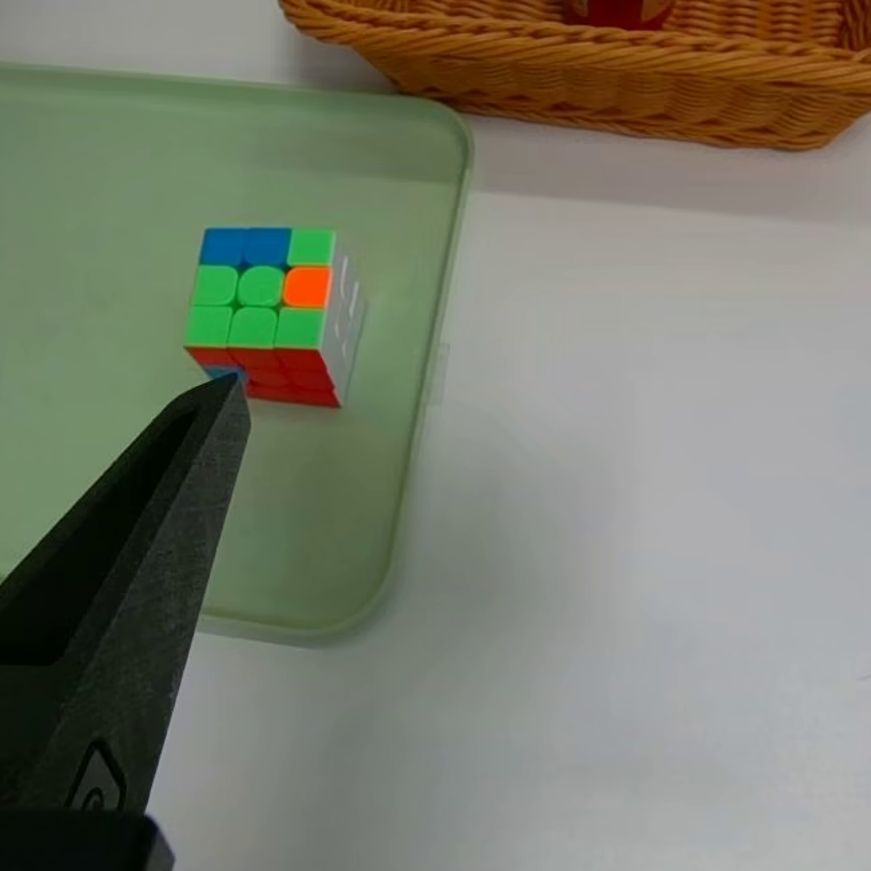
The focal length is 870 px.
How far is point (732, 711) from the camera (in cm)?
33.6
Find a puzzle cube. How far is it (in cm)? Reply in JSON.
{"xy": [275, 301], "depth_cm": 34.5}
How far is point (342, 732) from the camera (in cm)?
33.9
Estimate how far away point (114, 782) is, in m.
0.078
